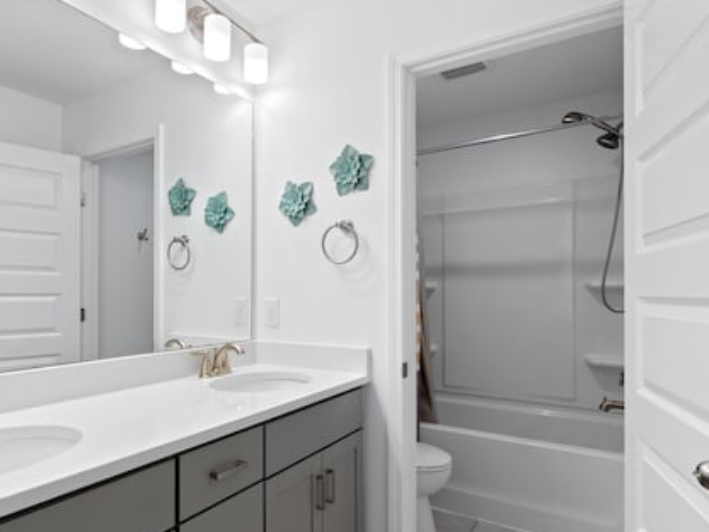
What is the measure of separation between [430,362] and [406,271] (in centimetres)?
159

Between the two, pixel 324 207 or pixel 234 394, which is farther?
pixel 324 207

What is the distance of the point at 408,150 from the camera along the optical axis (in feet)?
5.81

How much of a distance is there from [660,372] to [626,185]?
504mm

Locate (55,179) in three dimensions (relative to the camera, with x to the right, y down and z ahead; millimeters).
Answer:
(-891, -255, 1337)

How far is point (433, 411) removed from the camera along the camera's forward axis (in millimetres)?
2904

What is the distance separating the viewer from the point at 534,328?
10.4 feet

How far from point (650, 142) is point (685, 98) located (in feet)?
0.62

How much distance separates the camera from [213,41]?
5.86ft

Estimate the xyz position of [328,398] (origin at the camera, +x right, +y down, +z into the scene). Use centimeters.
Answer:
(-9, 43, 151)

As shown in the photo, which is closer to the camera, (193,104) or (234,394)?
(234,394)

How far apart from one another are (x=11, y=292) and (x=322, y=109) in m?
1.27

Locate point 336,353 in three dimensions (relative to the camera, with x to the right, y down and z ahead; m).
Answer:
(-0.08, 0.34, 1.80)

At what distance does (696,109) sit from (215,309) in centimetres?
159

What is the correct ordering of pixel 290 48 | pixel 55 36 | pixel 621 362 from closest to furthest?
pixel 55 36 < pixel 290 48 < pixel 621 362

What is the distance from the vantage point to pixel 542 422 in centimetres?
305

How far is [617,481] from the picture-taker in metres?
2.18

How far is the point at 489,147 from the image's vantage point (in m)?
3.35

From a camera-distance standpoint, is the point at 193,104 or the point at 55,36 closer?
the point at 55,36

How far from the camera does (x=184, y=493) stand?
963 millimetres

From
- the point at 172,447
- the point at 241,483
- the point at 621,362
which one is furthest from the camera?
the point at 621,362

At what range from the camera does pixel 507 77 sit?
8.97 ft

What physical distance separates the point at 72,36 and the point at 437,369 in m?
2.92
